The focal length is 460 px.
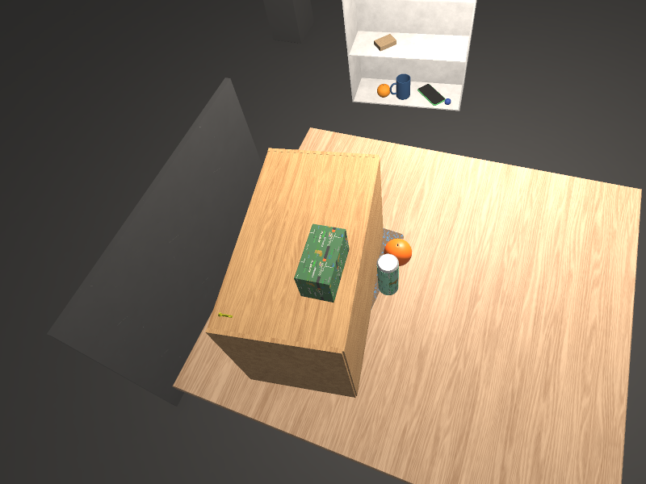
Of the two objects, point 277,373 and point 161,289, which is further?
point 161,289

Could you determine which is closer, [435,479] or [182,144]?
[435,479]

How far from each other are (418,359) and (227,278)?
20.06 inches

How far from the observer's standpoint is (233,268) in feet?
3.098

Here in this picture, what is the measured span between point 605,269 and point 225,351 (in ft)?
3.136

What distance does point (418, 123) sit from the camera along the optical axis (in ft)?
7.711

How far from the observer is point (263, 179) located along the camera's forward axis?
1059 millimetres

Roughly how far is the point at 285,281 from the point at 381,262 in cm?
30.1

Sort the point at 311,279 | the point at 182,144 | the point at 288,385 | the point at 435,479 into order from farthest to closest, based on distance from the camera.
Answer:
the point at 182,144, the point at 288,385, the point at 435,479, the point at 311,279

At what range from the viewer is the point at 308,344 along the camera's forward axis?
837mm

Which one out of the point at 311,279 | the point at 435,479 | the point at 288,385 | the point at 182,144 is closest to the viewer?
the point at 311,279

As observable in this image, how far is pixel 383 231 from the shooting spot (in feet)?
4.288

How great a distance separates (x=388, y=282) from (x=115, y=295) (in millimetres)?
752

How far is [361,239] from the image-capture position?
0.939 meters

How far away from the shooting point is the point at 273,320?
0.872m

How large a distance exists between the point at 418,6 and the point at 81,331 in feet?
6.371

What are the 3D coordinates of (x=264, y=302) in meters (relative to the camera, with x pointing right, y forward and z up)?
(-0.113, 0.894, -0.117)

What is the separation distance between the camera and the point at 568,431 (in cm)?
99.8

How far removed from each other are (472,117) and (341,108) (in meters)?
0.673

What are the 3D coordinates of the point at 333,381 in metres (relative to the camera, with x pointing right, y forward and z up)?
(0.023, 0.999, -0.300)

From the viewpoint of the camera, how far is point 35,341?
1.982 m

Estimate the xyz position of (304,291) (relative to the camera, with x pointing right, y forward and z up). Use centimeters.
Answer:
(-3.4, 86.5, -9.3)

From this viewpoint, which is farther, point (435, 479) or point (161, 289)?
point (161, 289)
